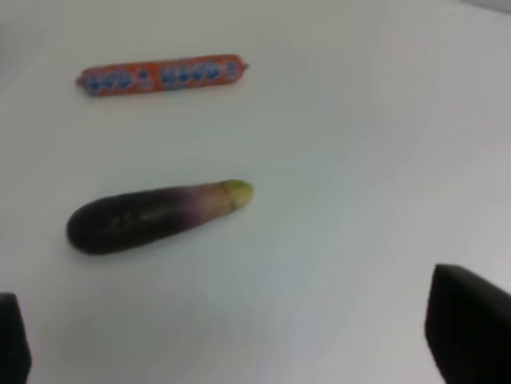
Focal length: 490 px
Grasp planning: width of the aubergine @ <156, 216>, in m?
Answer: ~0.041 m
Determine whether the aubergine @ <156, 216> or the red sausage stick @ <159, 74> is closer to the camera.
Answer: the aubergine
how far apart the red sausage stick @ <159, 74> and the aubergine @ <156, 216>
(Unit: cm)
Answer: ~17.7 cm
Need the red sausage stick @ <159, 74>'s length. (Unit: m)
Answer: ~0.184 m
